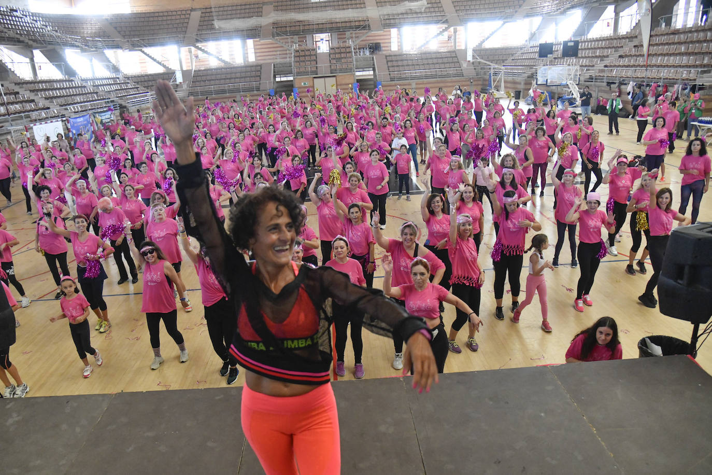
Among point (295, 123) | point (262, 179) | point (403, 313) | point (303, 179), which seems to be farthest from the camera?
point (295, 123)

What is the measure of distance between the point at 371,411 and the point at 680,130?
1645 cm

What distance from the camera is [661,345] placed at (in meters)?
3.93

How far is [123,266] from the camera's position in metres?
7.36

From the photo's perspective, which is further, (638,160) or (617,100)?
(617,100)

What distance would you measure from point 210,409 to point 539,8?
1387 inches

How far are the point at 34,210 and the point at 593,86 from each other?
23.7m

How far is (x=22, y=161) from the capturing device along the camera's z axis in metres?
10.9

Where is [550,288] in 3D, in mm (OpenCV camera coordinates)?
(2628, 689, 6379)

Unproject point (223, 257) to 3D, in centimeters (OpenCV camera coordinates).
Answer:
(-50, 7, 176)

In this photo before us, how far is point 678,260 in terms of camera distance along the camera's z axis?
9.45 ft

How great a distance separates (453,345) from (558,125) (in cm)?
883

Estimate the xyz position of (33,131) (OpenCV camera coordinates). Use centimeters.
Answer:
(-1051, -346, 1541)

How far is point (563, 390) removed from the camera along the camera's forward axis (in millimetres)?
3088

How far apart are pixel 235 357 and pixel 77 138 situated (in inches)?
599

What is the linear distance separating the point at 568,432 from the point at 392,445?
1.02m

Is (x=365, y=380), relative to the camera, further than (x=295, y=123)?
No

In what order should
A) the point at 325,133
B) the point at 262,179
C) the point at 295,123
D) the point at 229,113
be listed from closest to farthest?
the point at 262,179 < the point at 325,133 < the point at 295,123 < the point at 229,113

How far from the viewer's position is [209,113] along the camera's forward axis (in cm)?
1842

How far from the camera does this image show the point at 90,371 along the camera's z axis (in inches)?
201

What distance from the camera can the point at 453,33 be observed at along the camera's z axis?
34.0 meters

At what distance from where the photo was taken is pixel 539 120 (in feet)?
41.8

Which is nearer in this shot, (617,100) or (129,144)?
(129,144)
